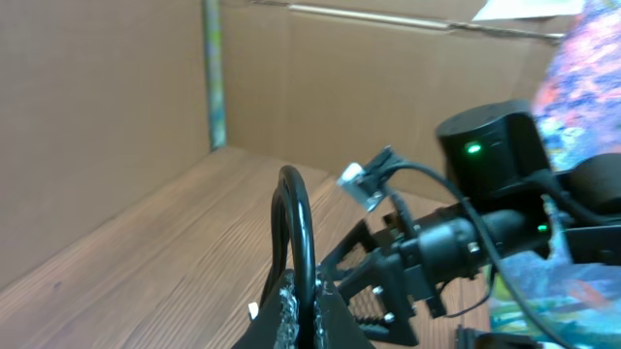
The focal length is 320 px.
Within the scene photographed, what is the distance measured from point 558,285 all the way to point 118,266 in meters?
1.131

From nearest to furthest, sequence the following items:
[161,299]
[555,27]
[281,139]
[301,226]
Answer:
1. [301,226]
2. [161,299]
3. [555,27]
4. [281,139]

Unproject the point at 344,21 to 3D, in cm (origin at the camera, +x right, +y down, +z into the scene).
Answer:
(8.1, -37.0, 75.7)

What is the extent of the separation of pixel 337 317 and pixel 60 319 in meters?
0.631

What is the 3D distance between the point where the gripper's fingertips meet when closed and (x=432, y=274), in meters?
0.168

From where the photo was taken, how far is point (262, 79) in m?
0.906

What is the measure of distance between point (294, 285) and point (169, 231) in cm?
69.0

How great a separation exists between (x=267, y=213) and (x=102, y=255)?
34.9 centimetres

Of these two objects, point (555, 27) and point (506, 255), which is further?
point (555, 27)

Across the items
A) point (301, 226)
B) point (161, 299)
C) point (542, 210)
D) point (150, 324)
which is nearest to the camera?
point (301, 226)

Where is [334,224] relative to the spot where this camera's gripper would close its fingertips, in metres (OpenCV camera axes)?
(0.056, 0.085, 0.667)

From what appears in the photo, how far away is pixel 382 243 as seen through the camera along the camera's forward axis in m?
0.241

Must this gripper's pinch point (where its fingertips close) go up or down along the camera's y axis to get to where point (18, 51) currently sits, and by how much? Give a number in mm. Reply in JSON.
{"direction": "up", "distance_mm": 223}

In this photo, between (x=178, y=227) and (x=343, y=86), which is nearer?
(x=178, y=227)

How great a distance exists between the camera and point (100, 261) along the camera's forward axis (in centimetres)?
60.6

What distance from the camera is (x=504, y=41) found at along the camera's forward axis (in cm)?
66.5

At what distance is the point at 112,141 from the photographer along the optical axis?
0.668 m

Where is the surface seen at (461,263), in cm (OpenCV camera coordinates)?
(11.9, 7.0, 24.8)

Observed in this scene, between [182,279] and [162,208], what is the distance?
235mm

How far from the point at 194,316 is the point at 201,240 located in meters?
0.183

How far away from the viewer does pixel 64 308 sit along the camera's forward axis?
0.516m

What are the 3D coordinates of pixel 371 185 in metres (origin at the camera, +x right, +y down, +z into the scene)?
(0.049, 0.009, 0.261)

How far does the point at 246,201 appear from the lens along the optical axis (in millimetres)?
809

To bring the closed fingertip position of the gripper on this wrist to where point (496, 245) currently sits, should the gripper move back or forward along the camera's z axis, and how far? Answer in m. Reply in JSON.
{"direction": "forward", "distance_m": 0.150}

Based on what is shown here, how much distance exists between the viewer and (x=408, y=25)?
2.338ft

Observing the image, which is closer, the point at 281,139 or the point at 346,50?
the point at 346,50

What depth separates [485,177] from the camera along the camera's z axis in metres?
0.237
